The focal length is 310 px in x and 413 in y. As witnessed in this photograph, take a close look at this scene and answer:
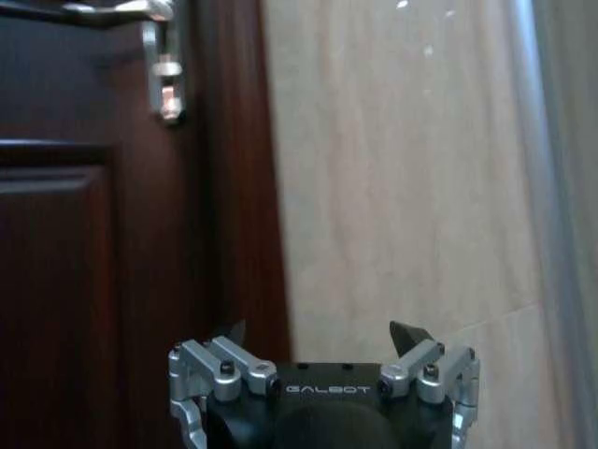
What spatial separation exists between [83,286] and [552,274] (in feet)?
2.48

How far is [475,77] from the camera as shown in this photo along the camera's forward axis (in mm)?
546

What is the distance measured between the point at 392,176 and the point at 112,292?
1.356 feet

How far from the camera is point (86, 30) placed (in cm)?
42.2

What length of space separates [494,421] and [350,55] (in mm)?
496

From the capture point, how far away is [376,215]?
1.467ft

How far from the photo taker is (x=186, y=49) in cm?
45.7

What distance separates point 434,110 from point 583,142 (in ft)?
1.02

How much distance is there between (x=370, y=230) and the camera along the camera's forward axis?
0.44m

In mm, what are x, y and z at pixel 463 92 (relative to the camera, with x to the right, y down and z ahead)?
(283, -177, 532)

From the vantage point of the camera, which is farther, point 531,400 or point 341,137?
point 531,400

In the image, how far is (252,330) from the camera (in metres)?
0.36

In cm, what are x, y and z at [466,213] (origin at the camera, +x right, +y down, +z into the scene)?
(27.7, -1.7, 51.1)

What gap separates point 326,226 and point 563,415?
509 mm

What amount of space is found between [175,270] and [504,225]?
552 millimetres

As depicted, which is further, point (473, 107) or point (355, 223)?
point (473, 107)

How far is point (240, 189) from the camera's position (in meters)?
0.37

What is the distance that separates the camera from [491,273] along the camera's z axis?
1.706ft

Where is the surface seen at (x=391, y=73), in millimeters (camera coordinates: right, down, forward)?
(140, -181, 478)

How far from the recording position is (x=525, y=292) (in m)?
0.55

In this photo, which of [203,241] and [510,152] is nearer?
[203,241]
